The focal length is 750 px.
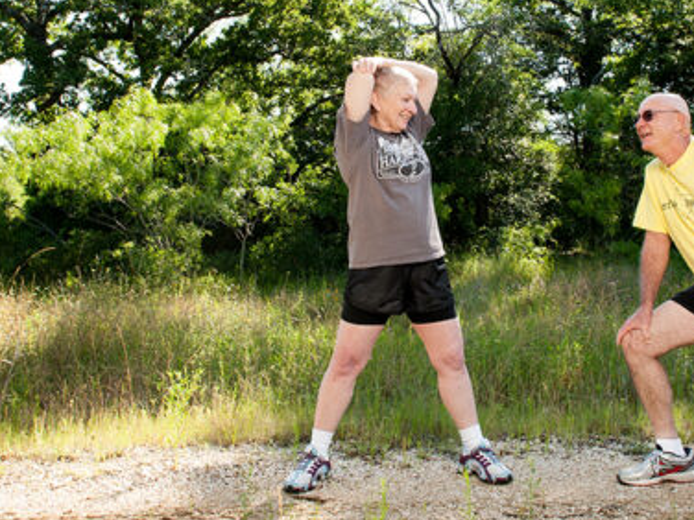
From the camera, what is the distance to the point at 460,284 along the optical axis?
1390 cm

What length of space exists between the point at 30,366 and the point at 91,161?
6986 millimetres

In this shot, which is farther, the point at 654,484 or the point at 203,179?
the point at 203,179

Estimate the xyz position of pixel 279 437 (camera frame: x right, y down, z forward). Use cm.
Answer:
(-43, 116, 501)

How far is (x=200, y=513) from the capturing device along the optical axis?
3.77 metres

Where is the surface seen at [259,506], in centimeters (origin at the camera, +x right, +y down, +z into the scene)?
(-43, 122, 381)

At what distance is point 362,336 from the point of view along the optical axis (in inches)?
155

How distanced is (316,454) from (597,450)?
1727 mm

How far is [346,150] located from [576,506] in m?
2.09

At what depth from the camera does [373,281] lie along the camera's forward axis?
3.86 m

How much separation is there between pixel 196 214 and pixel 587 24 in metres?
16.7

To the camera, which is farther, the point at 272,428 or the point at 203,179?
the point at 203,179

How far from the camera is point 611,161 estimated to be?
18766 mm

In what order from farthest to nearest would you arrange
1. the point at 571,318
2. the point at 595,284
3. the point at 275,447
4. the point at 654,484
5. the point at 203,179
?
the point at 203,179, the point at 595,284, the point at 571,318, the point at 275,447, the point at 654,484

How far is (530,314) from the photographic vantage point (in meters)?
8.79

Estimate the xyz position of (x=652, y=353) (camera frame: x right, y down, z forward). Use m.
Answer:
(1.62, 0.49, 3.86)

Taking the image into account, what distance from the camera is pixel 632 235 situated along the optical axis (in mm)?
19201

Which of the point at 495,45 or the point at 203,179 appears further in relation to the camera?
the point at 495,45

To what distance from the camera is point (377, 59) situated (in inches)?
152

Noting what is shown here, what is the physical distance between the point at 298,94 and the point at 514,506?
21.2 m

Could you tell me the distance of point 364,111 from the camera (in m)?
3.81

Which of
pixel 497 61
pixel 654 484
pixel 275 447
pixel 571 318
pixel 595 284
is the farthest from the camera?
pixel 497 61

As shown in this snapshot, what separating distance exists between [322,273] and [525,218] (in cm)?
546
